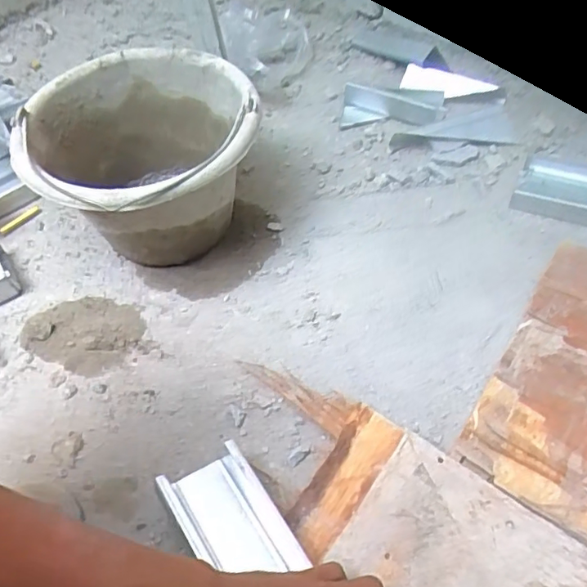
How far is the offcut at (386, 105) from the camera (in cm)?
79.6
